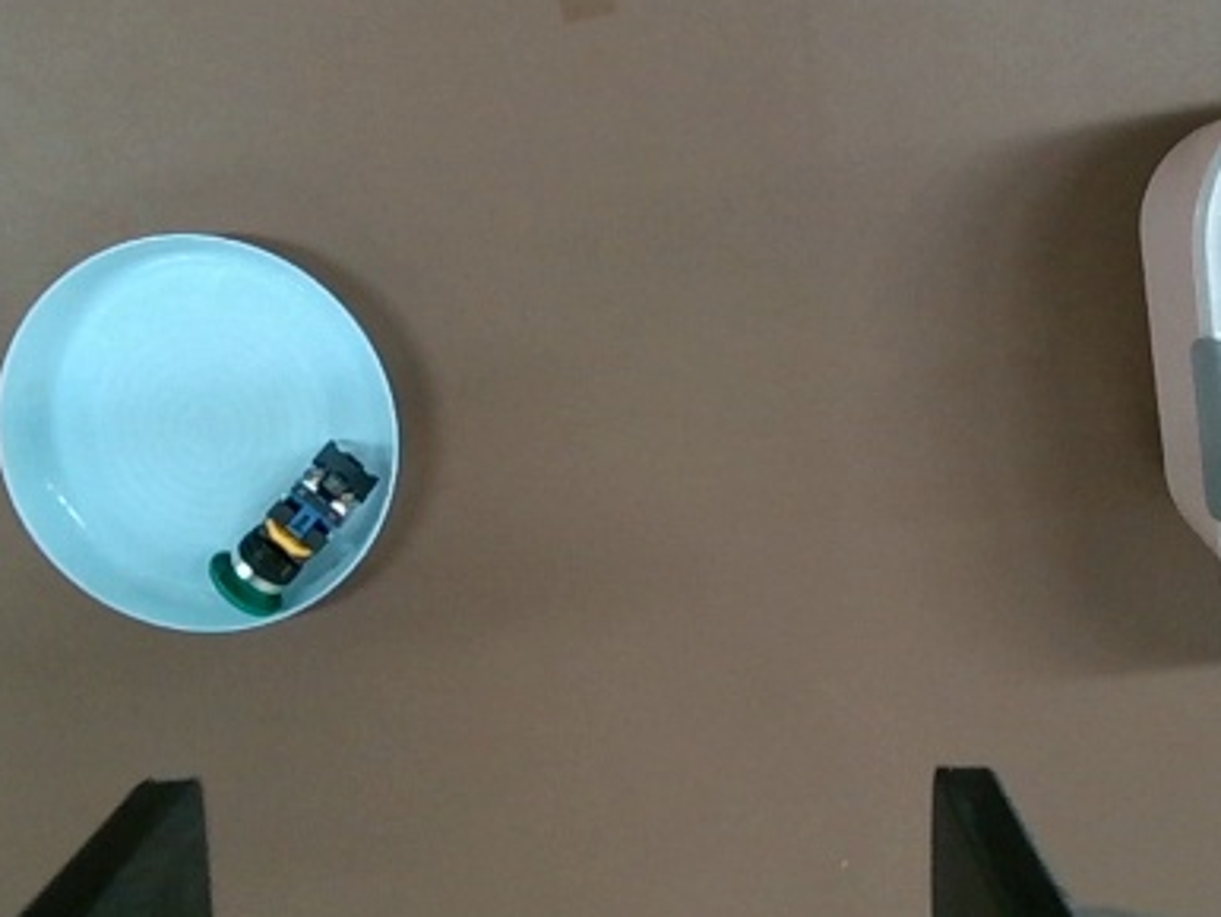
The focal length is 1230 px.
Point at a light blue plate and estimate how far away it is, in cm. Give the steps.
Pixel: (178, 377)
Opposite edges: (196, 235), (196, 630)
Size in pixels = 630 - 235 = 395 px
Physical size ≈ 18.4 cm
Depth = focal length × physical size / size in pixels = 1230 × 18.4 / 395 = 57.3 cm
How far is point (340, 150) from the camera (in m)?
0.550
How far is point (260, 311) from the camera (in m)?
0.559
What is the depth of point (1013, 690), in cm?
57.9
